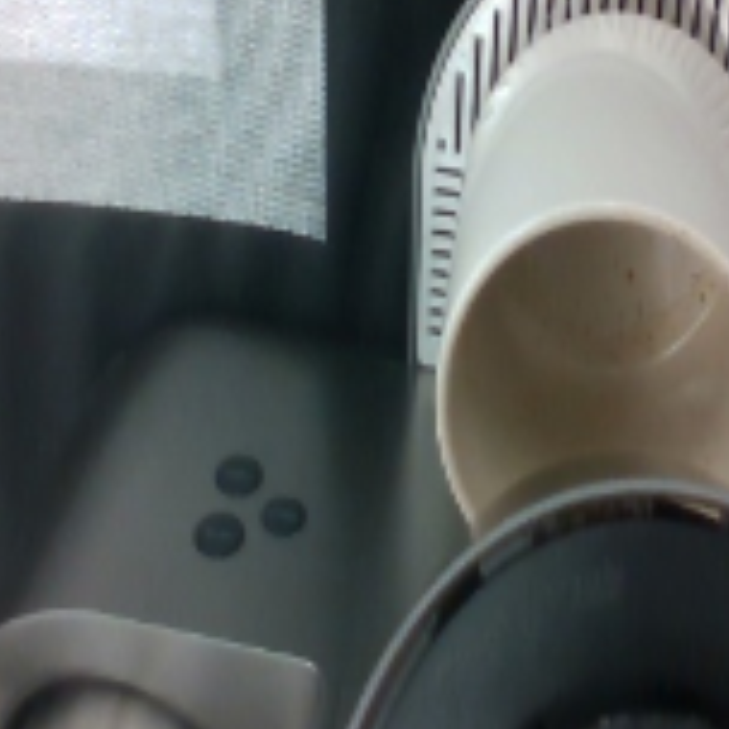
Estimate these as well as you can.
(1) Which is closer to the camera if you compare the spot at (x=160, y=597) and the spot at (x=721, y=707)?
Solution: The spot at (x=721, y=707)
(2) Find the depth of the mug at pixel (x=606, y=318). Answer in mm.
Solution: 412 mm
(3) Which is at a greater distance from the camera, the slotted tray at pixel (x=539, y=7) or the spot at (x=88, y=170)?
Solution: The spot at (x=88, y=170)
(4) i need the depth for the spot at (x=117, y=640)
Answer in mm.
Solution: 370 mm
(5) Give an estimate of the distance between the spot at (x=88, y=170) and the mug at pixel (x=606, y=318). Answer in mm.
Solution: 209 mm
